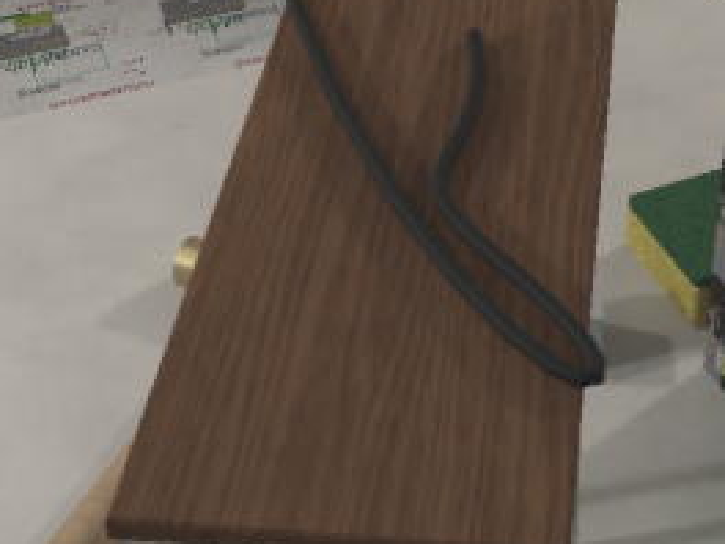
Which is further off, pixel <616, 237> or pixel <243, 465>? Pixel <616, 237>
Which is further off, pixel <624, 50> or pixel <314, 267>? Pixel <624, 50>
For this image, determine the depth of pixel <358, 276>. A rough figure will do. 19 inches
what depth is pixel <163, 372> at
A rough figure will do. 18 inches
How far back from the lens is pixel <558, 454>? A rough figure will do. 17 inches
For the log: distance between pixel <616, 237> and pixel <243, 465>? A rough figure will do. 20 inches
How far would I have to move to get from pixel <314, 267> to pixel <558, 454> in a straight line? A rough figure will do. 4 inches
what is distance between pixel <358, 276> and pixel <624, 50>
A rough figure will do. 24 inches
